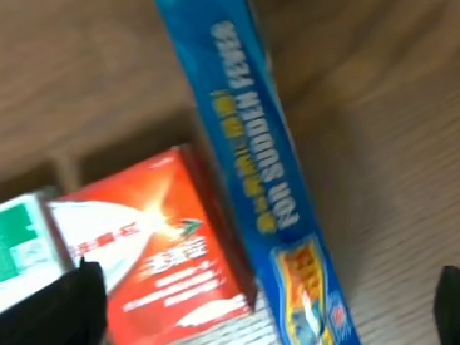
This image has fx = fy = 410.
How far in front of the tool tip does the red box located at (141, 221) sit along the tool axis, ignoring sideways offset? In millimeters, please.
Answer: 83 millimeters
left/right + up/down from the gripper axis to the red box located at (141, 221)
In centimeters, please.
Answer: left by 5.9 centimeters, down by 3.6 centimeters
